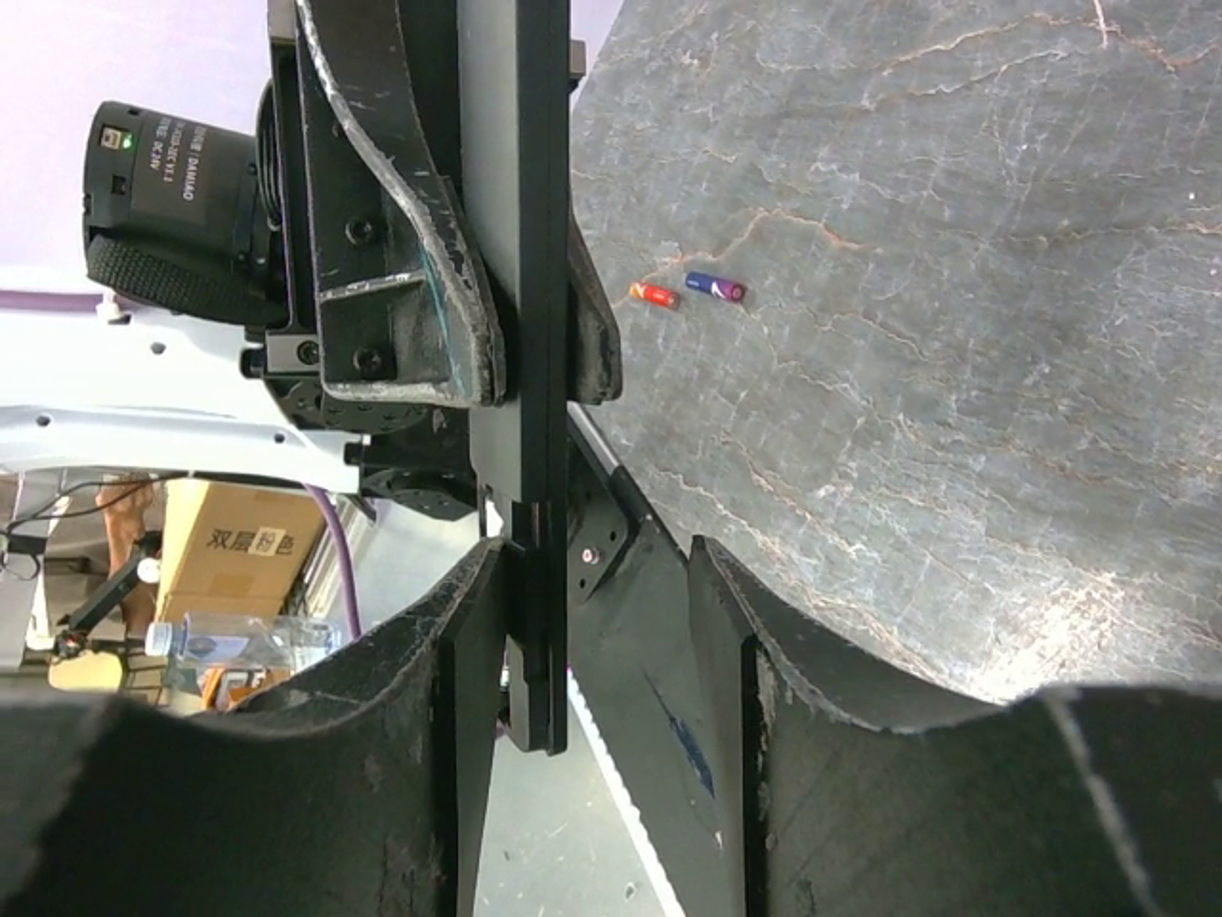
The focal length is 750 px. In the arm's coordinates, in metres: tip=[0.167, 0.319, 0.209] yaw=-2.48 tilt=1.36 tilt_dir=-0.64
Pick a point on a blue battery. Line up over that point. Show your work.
Blue battery: pixel (716, 287)
Spot straight below the gripper: (1035, 622)
Gap right in the picture ≈ -0.130 m
Gap up in the picture ≈ 0.201 m
Picture right, in the arm's axes = (cos(yaw), sin(yaw)) = (cos(-2.48), sin(-2.48)) = (-0.789, -0.614)
Picture up, in the arm's axes = (-sin(yaw), cos(yaw)) = (0.614, -0.789)
Move = gap right * picture right + gap up * picture up = -0.130 * (-0.789, -0.614) + 0.201 * (0.614, -0.789) = (0.226, -0.079) m
Target = tip + move = (0.167, 0.319) + (0.226, -0.079) = (0.393, 0.240) m
Length of the move = sqrt(0.226^2 + (-0.079)^2) = 0.239 m
Lined up to begin with (within 0.02 m)? 0.239 >= 0.02, so no
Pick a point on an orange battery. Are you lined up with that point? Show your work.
Orange battery: pixel (655, 295)
Spot straight below the gripper: (1035, 622)
Gap right in the picture ≈ -0.182 m
Gap up in the picture ≈ 0.223 m
Picture right, in the arm's axes = (cos(yaw), sin(yaw)) = (cos(-2.48), sin(-2.48)) = (-0.789, -0.614)
Picture up, in the arm's axes = (-sin(yaw), cos(yaw)) = (0.614, -0.789)
Move = gap right * picture right + gap up * picture up = -0.182 * (-0.789, -0.614) + 0.223 * (0.614, -0.789) = (0.281, -0.064) m
Target = tip + move = (0.167, 0.319) + (0.281, -0.064) = (0.448, 0.255) m
Length of the move = sqrt(0.281^2 + (-0.064)^2) = 0.288 m
Lined up (within 0.02 m)? 0.288 >= 0.02, so no
